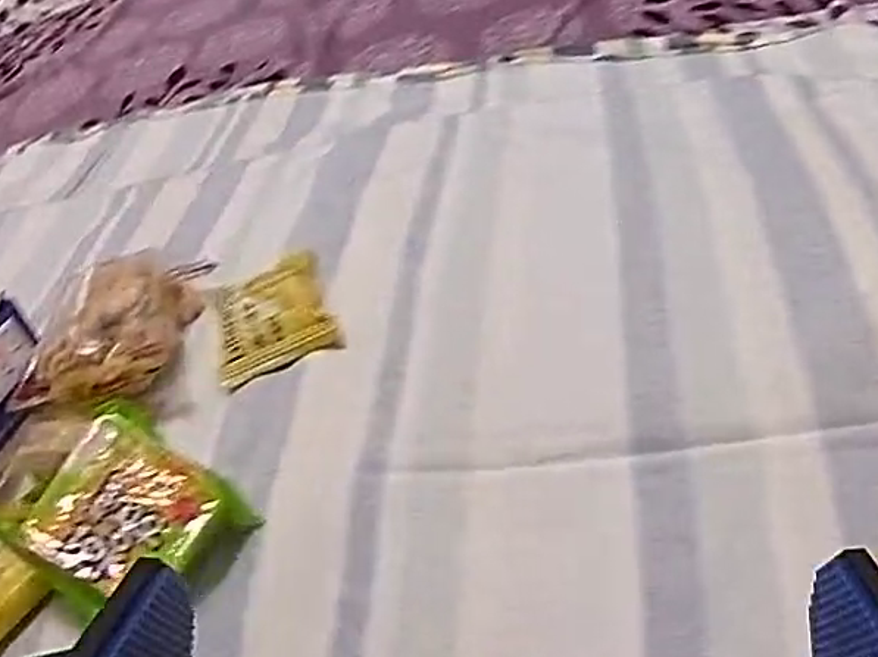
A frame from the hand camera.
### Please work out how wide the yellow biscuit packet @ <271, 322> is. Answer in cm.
~4.7 cm

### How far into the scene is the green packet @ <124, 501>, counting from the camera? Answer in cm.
~28.7 cm

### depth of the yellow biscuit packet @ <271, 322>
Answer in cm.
~37.4 cm

